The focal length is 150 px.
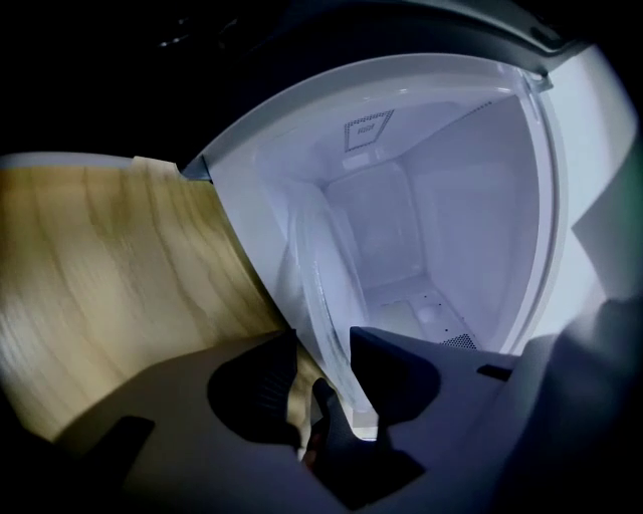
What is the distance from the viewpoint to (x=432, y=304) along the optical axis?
250 mm

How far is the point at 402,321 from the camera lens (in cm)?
25.3

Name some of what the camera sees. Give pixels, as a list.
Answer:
- clear glass turntable plate (322,272)

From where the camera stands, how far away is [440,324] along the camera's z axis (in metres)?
0.209

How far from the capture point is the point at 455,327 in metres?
0.189
